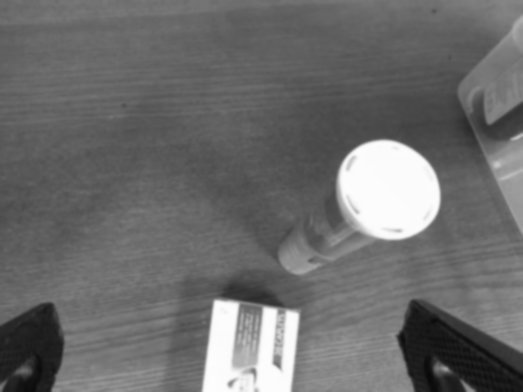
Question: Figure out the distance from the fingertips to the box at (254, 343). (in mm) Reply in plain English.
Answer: Straight-line range from the fingertips to the box at (254, 343): 115 millimetres.

